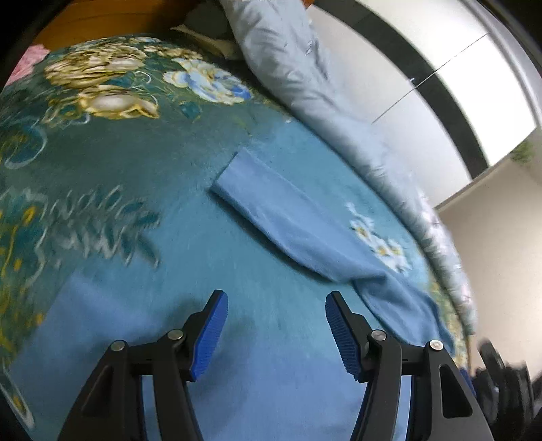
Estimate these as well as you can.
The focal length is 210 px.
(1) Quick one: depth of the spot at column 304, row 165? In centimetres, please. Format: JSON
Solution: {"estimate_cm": 31.9}
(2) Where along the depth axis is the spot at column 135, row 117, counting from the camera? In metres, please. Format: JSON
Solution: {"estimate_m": 0.164}
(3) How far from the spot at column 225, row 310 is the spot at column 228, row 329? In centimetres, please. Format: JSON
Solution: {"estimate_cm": 2.9}
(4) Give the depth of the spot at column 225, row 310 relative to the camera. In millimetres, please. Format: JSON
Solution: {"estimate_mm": 112}
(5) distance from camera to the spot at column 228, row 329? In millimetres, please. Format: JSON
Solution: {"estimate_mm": 131}
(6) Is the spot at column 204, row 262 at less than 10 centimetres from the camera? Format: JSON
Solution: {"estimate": false}
